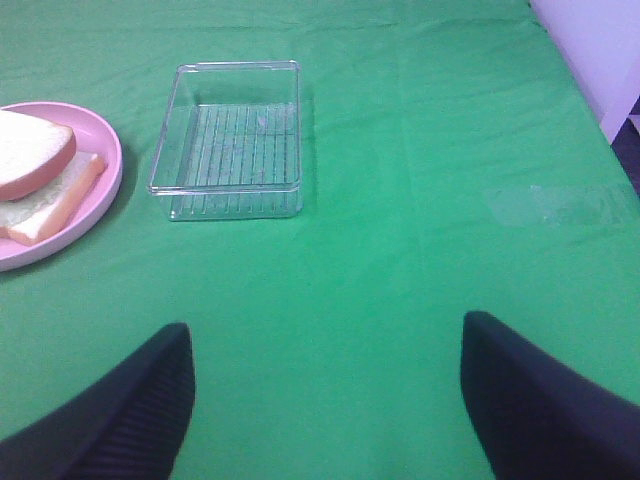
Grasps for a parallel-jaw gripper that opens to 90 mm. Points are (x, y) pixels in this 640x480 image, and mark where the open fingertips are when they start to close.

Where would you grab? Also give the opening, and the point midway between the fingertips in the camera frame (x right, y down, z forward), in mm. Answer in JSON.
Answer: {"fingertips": [[148, 141], [196, 141]], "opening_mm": 49, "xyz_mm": [-151, -82, 511]}

